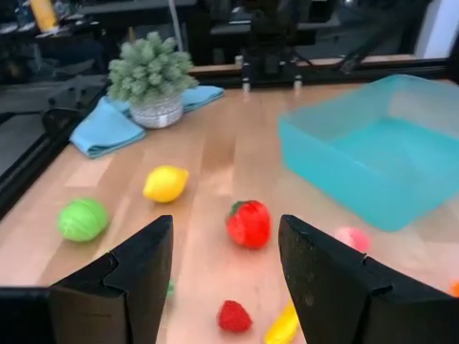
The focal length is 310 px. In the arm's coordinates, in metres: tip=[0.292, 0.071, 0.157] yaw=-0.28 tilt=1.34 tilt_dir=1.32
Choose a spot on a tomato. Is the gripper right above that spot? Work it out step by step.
Tomato: at (249, 224)
Spot straight below the gripper: below the picture
Gap right in the picture ≈ 0.024 m
Gap up in the picture ≈ 0.144 m
Picture right, in the arm's axes = (cos(yaw), sin(yaw)) = (cos(-0.28), sin(-0.28)) = (0.961, -0.276)
Picture up, in the arm's axes = (-sin(yaw), cos(yaw)) = (0.276, 0.961)
Move = gap right × picture right + gap up × picture up = 0.024 × (0.961, -0.276) + 0.144 × (0.276, 0.961) = (0.063, 0.132) m
Goal = tip + move = (0.292, 0.071) + (0.063, 0.132) = (0.355, 0.203) m
Distance to move = √(0.063² + 0.132²) = 0.146 m
Lined up (within 0.02 m)? 0.146 ≥ 0.02, so no
